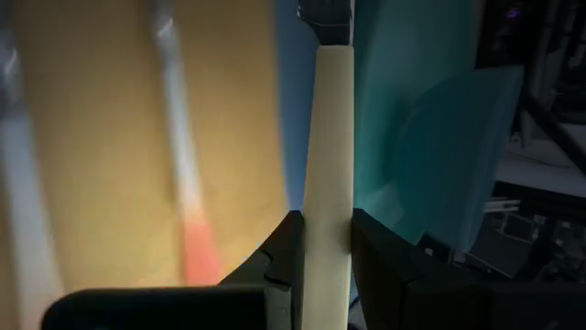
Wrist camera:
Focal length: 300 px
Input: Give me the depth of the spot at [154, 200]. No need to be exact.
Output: About 115mm
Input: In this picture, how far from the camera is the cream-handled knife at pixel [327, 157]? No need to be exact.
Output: About 94mm
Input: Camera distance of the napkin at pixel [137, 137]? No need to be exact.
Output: About 105mm
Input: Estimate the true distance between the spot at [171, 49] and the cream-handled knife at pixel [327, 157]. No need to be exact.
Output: About 73mm
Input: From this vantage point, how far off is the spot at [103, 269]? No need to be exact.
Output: About 105mm
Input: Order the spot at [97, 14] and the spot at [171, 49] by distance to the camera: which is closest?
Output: The spot at [97, 14]
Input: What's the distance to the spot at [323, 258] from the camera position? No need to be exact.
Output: About 95mm
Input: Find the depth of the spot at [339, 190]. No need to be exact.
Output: About 95mm
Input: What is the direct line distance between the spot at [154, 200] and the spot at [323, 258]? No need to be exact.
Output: About 69mm
